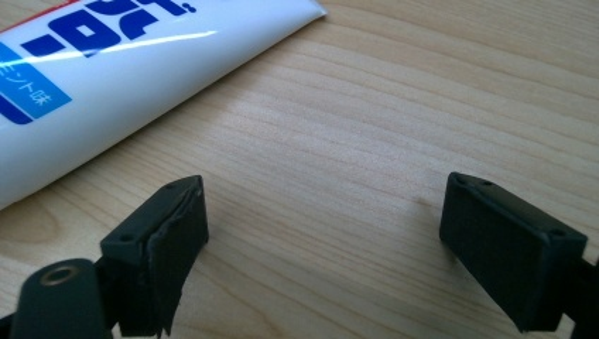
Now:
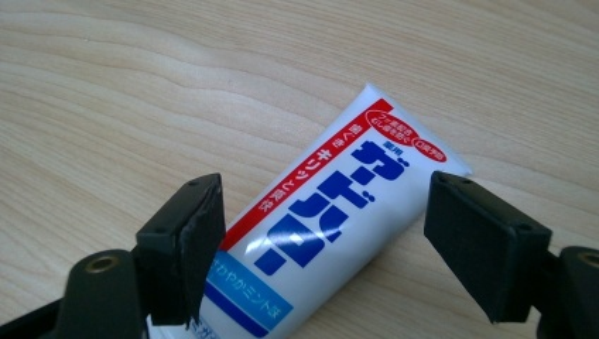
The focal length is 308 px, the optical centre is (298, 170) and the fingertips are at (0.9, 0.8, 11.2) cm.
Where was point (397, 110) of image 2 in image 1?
out of view
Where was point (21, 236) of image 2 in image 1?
out of view
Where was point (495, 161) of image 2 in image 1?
[355, 10]
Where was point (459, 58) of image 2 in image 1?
out of view
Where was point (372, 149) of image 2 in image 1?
out of view
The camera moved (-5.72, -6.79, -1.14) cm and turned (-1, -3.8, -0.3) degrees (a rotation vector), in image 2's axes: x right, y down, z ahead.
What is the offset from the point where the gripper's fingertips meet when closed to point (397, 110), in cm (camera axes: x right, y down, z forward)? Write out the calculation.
Match in image 1: out of view, so can't triangulate
Depth: about 13.4 cm
Right of the camera = (x - centre x) * depth / focal length = (397 - 298) * 13.4 / 308 = 4.3 cm
Down from the camera = (y - centre y) * depth / focal length = (110 - 170) * 13.4 / 308 = -2.6 cm
Offset = (right, down, depth) - fingertips = (4.3, -2.6, 13.4) - (0.9, 0.8, 11.2) = (3.4, -3.4, 2.2) cm
Between the fingers? no
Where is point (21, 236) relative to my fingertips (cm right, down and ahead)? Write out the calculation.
Match in image 1: out of view, so can't triangulate
Depth: about 14.4 cm
Right of the camera: about -13.1 cm
Down from the camera: about 3.1 cm
Offset = (right, down, depth) - fingertips = (-13.1, 3.1, 14.4) - (0.9, 0.8, 11.2) = (-14.0, 2.3, 3.2) cm
Between the fingers? no
